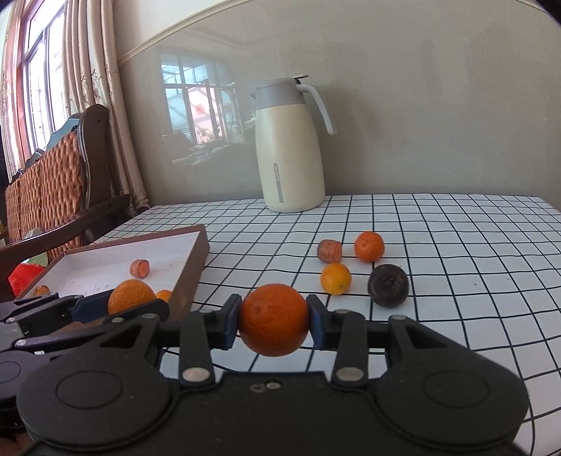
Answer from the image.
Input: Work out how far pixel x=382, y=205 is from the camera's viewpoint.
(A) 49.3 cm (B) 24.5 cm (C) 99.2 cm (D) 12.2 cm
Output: A
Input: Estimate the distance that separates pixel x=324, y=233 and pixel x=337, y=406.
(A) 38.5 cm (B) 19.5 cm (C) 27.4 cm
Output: A
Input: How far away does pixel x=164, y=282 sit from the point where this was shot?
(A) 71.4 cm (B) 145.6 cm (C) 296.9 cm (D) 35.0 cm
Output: D
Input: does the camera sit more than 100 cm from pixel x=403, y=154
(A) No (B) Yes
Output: A
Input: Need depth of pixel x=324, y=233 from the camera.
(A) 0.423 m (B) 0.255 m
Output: A
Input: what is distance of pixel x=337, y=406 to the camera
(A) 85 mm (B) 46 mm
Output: B
